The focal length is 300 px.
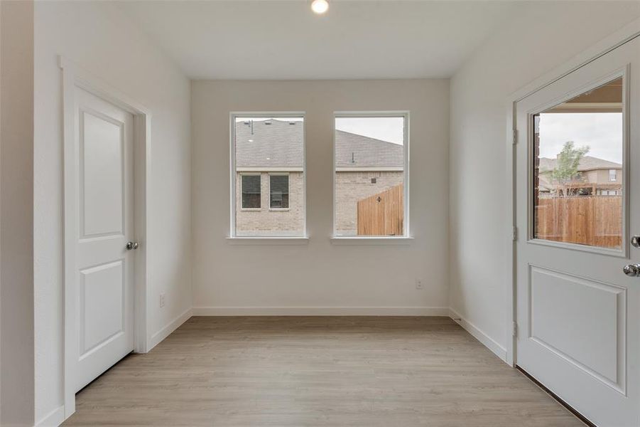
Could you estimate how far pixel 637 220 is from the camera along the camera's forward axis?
143cm

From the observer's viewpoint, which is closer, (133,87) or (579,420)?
(579,420)

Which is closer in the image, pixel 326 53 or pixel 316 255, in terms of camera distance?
pixel 326 53

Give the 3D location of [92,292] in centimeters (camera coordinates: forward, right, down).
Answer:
(206, -158, 55)

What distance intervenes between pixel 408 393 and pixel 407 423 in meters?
0.28

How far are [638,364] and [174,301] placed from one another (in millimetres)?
3433

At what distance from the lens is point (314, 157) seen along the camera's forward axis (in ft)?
11.3

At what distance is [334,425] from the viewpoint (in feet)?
5.54

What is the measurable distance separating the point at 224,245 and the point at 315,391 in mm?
1984

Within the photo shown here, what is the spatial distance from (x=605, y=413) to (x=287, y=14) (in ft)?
10.5

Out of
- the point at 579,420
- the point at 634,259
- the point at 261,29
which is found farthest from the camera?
the point at 261,29

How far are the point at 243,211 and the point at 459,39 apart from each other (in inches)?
109

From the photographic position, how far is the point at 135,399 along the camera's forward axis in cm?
192

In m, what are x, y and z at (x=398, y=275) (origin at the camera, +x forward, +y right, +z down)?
(3.42, 0.91, 0.72)

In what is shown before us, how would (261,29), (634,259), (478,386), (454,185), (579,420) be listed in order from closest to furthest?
(634,259) < (579,420) < (478,386) < (261,29) < (454,185)

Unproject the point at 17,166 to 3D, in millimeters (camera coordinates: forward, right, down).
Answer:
(1529, -1558, -240)

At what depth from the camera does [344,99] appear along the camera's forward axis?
3.41 m

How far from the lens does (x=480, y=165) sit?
275 cm

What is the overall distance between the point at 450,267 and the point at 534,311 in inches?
52.0

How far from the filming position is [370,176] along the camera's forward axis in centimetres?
349

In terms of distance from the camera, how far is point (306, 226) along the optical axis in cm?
345

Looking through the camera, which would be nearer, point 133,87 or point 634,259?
point 634,259

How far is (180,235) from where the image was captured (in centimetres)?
316
